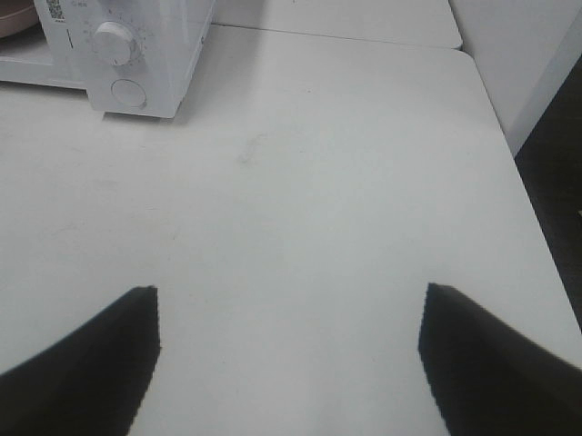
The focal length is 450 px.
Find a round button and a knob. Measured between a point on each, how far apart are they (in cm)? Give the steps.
Round button: at (128, 93), depth: about 47.6 cm
Knob: at (114, 41), depth: about 41.6 cm
Offset in the image plane: about 3.4 cm
Depth offset = 47.6 - 41.6 = 6.0 cm
Straight-line distance = sqrt(offset in the image plane^2 + depth offset^2) = sqrt(3.4^2 + 6.0^2) = 6.9 cm
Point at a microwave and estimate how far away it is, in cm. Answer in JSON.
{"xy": [130, 52], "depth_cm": 42.4}
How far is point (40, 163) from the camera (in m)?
0.457
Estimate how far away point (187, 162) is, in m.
0.476
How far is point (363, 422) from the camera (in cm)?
31.6
